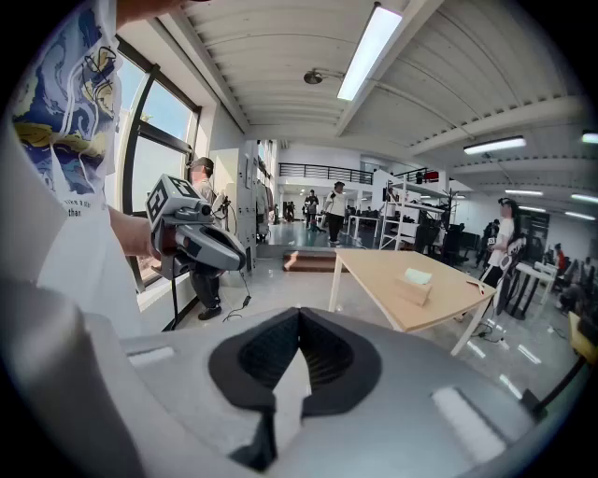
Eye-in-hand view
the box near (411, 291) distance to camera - 50.5 cm
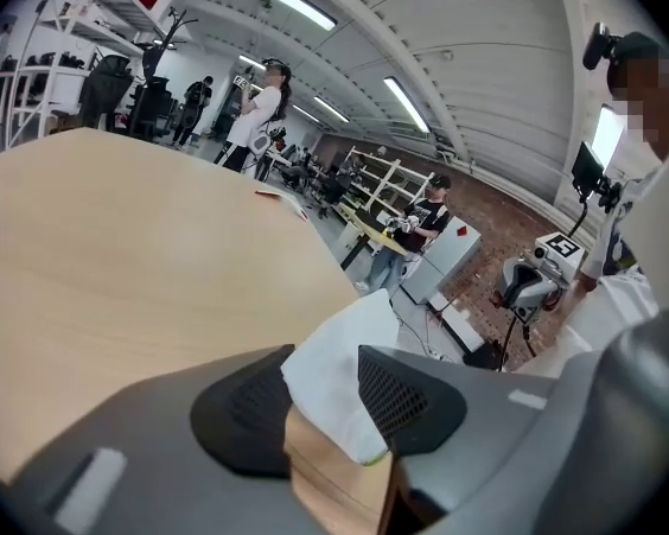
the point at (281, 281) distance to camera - 30.4 cm
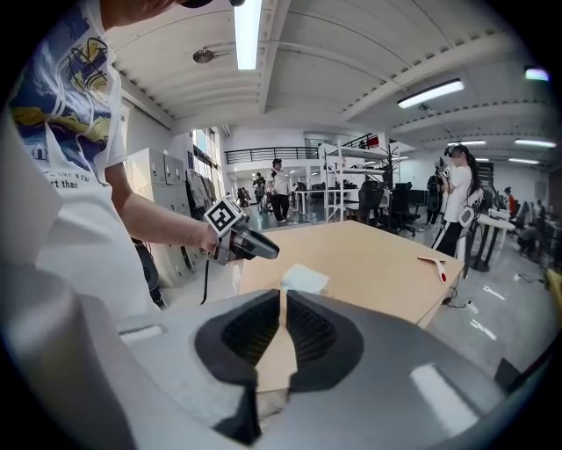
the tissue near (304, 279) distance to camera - 33.4 cm
